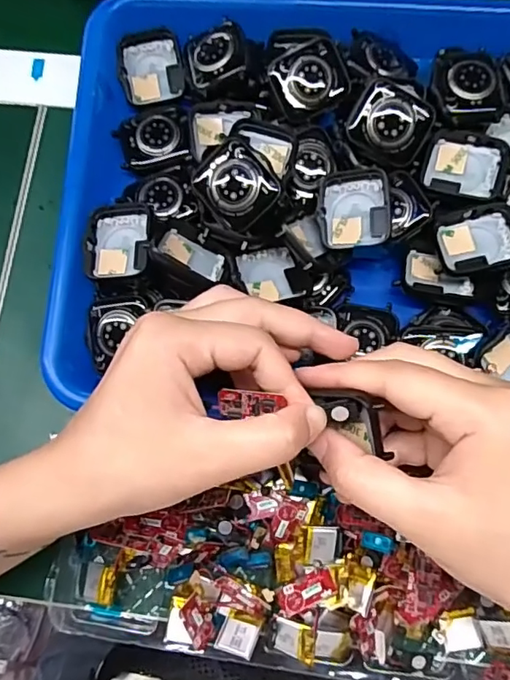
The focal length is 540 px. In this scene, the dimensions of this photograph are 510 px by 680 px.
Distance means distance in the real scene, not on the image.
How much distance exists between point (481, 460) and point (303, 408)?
0.066m

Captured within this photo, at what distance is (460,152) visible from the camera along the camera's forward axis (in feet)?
0.998

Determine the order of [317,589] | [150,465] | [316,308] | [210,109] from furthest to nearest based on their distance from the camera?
[210,109] > [316,308] > [317,589] > [150,465]

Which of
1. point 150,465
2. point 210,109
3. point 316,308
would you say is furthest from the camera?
point 210,109

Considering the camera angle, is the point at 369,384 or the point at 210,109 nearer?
the point at 369,384

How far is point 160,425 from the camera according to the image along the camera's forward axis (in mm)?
193

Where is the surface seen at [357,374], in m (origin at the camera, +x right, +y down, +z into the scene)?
(0.041, 0.014, 0.214)

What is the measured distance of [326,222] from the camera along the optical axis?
294 mm

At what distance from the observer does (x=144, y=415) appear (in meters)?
0.194

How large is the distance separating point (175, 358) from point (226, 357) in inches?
0.82

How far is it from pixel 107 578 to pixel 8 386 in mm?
131

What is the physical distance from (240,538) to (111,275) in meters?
0.151

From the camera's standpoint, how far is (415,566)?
0.786 ft

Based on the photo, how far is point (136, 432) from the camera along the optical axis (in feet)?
0.635

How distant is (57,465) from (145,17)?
26.2 centimetres

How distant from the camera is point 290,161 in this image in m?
0.287

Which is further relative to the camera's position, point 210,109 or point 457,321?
point 210,109

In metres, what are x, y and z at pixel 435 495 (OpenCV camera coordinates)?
(0.066, 0.057, 0.194)

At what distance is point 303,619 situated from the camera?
0.839 ft

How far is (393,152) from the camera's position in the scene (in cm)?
29.5

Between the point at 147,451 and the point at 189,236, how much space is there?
14.1 centimetres

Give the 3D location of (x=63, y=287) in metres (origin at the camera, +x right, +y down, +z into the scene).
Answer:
(-0.099, -0.026, 0.275)

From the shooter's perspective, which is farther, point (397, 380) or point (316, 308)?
point (316, 308)
